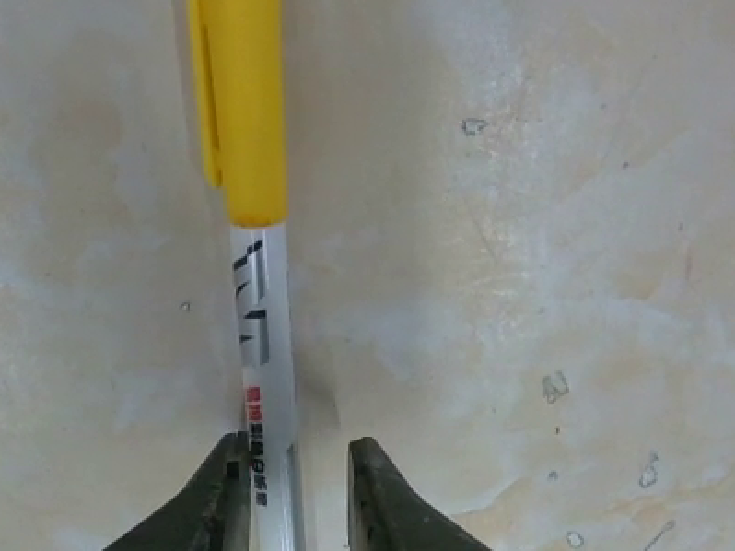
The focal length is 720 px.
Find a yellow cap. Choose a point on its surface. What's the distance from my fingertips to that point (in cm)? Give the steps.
Where the fingertips would meet: pixel (303, 457), depth ~ 14.9 cm
Yellow cap: pixel (234, 4), depth ~ 11.0 cm
Ahead = object depth - fingertip depth = 11.0 - 14.9 = -3.9 cm
Right of the fingertips ~ -1.1 cm
Down from the fingertips ~ -7.4 cm
Total distance = sqrt(ahead**2 + right**2 + down**2) = sqrt((-3.9)**2 + (-1.1)**2 + (-7.4)**2) = 8.4 cm
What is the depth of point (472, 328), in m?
0.152
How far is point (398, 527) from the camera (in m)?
0.095
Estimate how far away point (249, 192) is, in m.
0.124
